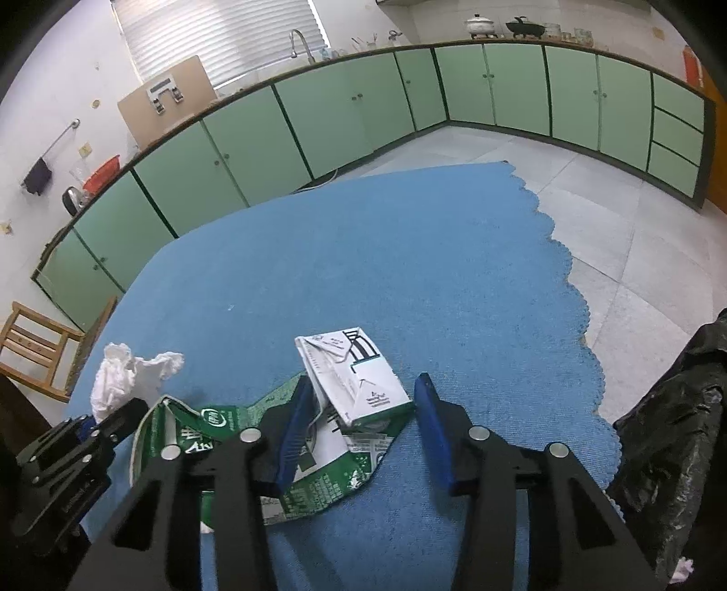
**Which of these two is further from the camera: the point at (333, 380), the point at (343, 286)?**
The point at (343, 286) lies farther out.

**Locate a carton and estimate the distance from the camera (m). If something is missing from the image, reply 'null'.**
(346, 364), 0.117 m

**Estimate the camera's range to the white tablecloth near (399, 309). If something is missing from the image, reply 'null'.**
null

